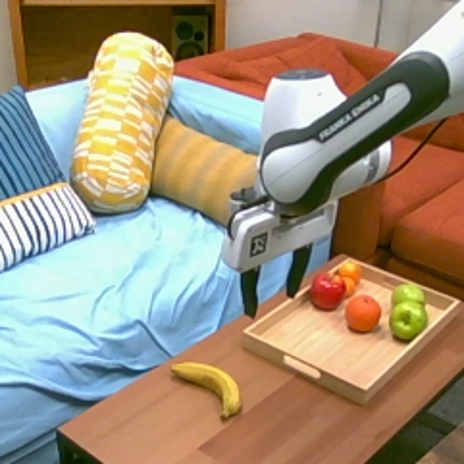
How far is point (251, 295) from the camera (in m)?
1.11
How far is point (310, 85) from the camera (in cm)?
93.8
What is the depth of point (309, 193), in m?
0.88
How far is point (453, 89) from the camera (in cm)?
75.6
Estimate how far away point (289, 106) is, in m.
0.95
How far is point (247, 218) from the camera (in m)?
1.02
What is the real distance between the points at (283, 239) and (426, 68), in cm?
37.0
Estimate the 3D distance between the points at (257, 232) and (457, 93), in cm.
34.5
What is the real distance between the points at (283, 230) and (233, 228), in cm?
8.9
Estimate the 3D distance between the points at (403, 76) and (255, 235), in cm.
32.7
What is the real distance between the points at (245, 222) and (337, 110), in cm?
23.3
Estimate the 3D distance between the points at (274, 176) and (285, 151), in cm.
3.2
